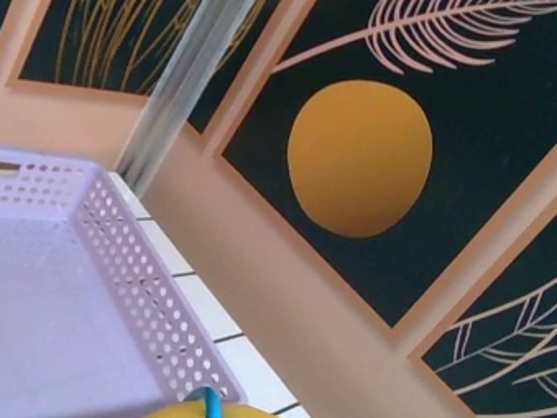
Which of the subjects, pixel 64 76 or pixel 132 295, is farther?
pixel 64 76

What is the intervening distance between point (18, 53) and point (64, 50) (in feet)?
0.184

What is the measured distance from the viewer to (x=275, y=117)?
805mm

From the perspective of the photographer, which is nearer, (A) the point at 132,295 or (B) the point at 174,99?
(A) the point at 132,295

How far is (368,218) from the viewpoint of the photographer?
29.15 inches

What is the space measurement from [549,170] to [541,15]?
5.64 inches

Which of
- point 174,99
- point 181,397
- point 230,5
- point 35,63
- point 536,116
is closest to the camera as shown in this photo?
point 181,397

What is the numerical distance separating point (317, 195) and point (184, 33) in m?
0.270

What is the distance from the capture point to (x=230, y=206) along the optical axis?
2.779 ft

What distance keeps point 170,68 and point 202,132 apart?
95 millimetres

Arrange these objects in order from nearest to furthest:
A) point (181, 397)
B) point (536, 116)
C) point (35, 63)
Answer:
point (181, 397) < point (536, 116) < point (35, 63)

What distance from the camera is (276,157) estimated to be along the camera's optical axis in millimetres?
806

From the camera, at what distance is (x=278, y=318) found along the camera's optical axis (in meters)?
0.808

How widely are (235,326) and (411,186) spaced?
0.837ft

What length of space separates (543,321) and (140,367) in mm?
383

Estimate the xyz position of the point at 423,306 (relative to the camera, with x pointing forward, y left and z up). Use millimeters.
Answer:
(710, -150, -103)

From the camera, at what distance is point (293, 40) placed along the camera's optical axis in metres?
0.784

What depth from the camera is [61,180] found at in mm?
689

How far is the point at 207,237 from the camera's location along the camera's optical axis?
0.868 metres

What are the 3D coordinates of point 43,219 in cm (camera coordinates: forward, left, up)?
(70.0, 26.2, -1.2)

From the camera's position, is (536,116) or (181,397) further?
(536,116)

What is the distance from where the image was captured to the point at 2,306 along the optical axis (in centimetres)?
56.8

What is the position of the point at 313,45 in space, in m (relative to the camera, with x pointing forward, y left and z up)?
(0.771, -0.039, 0.192)
